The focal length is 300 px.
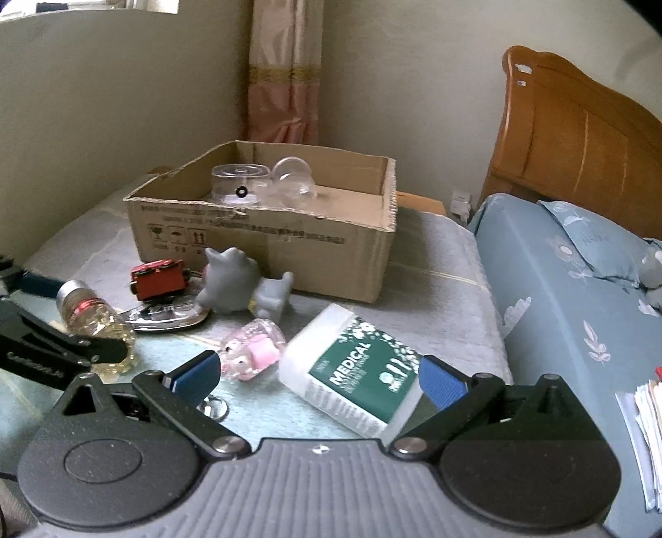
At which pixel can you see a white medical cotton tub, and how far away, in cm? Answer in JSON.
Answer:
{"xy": [356, 368], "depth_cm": 17.5}

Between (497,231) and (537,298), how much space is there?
0.359m

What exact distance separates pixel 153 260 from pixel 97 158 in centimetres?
34.2

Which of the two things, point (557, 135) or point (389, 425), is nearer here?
point (389, 425)

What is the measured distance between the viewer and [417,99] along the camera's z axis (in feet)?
3.338

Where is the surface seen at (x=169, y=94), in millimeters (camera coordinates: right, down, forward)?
(-347, -438, 555)

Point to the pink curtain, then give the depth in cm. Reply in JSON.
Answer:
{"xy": [286, 83], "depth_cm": 79.9}

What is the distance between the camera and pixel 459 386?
94 mm

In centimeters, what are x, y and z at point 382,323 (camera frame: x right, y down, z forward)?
(5.4, 3.4, 26.3)

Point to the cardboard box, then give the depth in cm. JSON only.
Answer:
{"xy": [290, 244], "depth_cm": 24.7}

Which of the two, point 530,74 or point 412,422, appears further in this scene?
point 530,74

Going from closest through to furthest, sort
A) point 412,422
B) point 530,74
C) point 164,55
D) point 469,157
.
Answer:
1. point 412,422
2. point 164,55
3. point 530,74
4. point 469,157

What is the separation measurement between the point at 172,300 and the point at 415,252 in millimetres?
271

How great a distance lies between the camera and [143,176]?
1.601 feet

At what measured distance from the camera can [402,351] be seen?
7.35 inches

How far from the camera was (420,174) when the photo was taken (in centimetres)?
120.1

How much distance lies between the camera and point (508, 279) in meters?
0.718

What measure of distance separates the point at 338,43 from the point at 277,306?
1.202 metres

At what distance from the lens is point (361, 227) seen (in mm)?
227

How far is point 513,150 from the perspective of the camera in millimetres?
866
